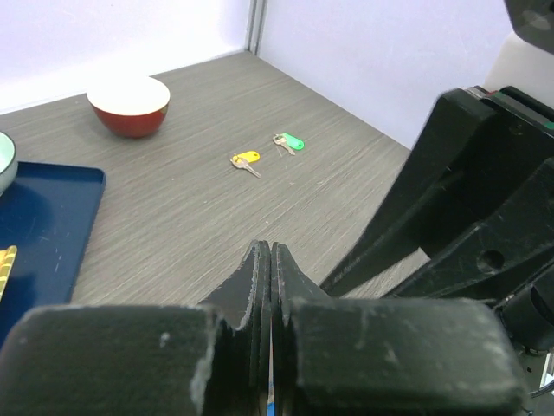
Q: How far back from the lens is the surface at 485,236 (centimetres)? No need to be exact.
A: Estimated at 13 centimetres.
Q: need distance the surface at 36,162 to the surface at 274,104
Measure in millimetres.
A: Roughly 427 millimetres in a straight line.
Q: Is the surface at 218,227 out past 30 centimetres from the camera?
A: Yes
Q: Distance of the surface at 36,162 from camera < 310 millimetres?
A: No
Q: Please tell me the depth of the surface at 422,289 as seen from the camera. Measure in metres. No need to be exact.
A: The surface at 422,289 sits about 0.14 metres away.
